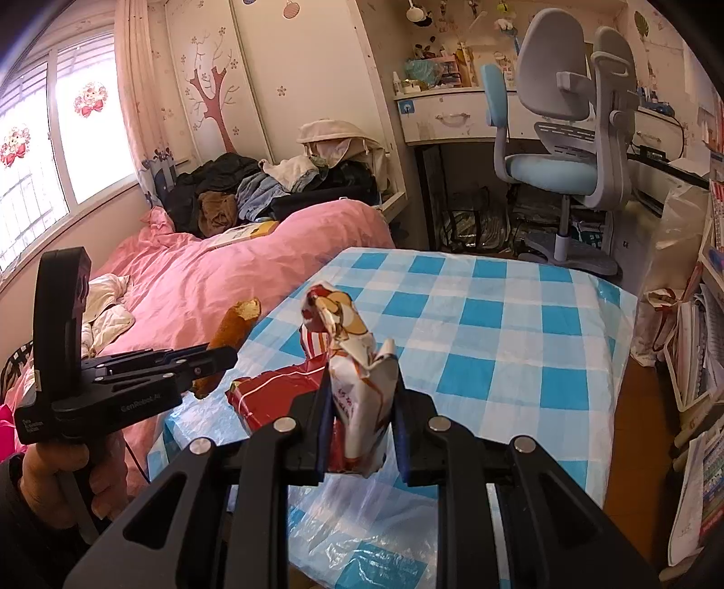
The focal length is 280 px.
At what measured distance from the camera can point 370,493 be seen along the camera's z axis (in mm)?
195

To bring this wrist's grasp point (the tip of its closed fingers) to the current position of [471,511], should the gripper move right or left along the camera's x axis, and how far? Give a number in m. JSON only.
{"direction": "right", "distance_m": 0.021}

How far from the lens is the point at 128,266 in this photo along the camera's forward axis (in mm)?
876

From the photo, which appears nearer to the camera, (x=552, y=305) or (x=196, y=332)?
(x=552, y=305)

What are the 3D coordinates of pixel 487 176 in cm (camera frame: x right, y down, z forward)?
(68.6, -69.9, 129.6)

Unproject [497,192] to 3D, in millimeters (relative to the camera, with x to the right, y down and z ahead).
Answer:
(742, -614, 1308)

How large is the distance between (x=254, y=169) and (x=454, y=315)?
111.8cm

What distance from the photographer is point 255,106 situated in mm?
1017

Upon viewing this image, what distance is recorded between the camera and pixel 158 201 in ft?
3.59

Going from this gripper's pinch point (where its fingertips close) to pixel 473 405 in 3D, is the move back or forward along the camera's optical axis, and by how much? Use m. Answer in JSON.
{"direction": "forward", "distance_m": 0.114}

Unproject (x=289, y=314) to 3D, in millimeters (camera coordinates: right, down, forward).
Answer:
(-116, 15, 439)

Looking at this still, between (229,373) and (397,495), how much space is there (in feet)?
0.92

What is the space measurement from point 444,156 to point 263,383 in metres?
1.58

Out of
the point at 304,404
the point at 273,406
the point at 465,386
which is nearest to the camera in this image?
the point at 304,404

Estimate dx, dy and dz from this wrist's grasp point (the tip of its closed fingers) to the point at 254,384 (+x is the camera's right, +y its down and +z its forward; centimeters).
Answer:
(-6.0, 0.7, 1.2)

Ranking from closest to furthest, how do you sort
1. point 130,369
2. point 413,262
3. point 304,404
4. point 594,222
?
point 304,404, point 130,369, point 413,262, point 594,222

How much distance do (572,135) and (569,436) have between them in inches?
26.23

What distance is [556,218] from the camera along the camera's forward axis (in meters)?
1.03

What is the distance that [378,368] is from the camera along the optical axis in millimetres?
86

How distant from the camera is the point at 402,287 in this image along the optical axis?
0.43 m

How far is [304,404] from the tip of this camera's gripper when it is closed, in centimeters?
4.9

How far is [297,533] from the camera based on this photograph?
0.17m

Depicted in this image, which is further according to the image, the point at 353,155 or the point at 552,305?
the point at 353,155

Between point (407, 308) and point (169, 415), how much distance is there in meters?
0.38

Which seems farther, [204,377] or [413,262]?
[413,262]

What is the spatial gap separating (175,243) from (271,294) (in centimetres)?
83.6

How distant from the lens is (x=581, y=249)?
798mm
